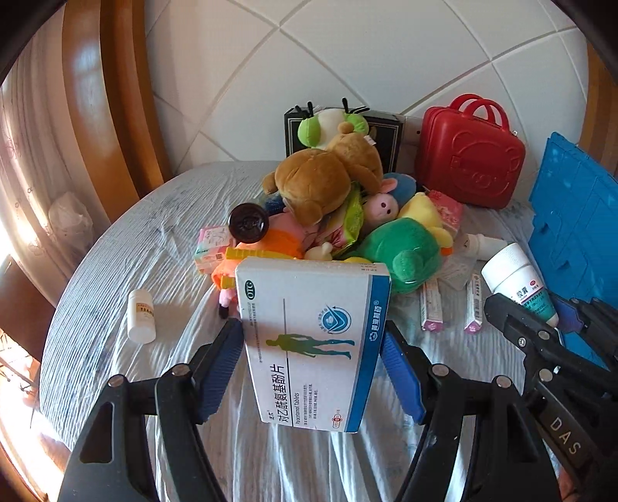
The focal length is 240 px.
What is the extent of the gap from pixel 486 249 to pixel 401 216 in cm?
19.5

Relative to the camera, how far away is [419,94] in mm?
467

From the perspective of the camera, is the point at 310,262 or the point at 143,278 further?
the point at 143,278

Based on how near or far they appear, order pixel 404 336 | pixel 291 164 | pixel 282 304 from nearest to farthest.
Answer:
1. pixel 282 304
2. pixel 404 336
3. pixel 291 164

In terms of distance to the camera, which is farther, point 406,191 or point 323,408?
point 406,191

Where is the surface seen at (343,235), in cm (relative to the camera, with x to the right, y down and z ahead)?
(4.7, -3.5, 31.4)

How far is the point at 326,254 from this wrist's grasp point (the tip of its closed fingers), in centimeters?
17.7

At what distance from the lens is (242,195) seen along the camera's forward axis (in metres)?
0.543

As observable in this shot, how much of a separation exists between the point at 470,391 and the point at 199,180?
29.05 inches

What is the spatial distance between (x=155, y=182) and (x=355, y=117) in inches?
27.04

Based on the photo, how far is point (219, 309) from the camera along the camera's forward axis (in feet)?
1.015

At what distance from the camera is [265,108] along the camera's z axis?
1.873ft

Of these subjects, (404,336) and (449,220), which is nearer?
(404,336)

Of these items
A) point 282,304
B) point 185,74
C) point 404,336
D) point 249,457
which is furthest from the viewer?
point 185,74

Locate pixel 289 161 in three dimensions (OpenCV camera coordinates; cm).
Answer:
(-2.9, -15.1, 33.6)

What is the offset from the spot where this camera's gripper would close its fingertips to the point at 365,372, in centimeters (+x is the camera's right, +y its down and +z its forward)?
(3.0, 2.2, -2.1)

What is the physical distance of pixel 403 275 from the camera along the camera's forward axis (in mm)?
249

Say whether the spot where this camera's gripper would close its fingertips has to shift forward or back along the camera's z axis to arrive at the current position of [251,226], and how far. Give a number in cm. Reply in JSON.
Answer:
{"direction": "forward", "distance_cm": 14.1}

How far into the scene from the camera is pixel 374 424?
213 mm

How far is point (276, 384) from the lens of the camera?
0.120 meters

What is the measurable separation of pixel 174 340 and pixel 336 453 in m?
0.258

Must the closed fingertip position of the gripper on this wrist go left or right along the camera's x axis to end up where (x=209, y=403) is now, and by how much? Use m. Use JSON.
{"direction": "left", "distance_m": 0.035}

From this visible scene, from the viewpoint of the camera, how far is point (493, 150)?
381 mm

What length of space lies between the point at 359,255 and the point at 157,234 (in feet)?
1.420

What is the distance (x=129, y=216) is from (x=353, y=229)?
600 millimetres

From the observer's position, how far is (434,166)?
0.459 m

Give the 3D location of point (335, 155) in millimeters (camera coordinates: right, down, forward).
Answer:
(41, -163, 339)
